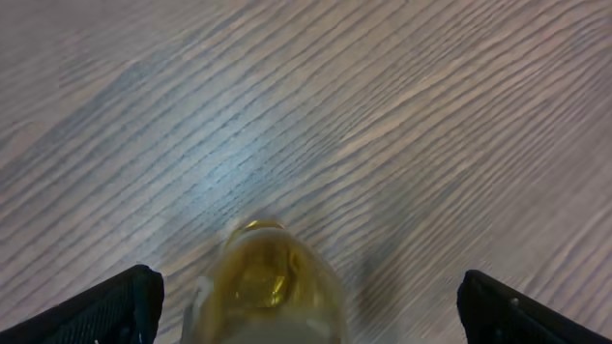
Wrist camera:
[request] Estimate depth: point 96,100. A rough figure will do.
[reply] ~8 inches
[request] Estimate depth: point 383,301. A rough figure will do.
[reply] ~8 inches
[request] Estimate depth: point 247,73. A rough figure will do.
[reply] ~8 inches
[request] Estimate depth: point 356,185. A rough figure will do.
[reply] ~9 inches
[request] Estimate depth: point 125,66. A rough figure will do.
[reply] ~8 inches
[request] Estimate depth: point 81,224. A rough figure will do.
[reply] ~7 inches
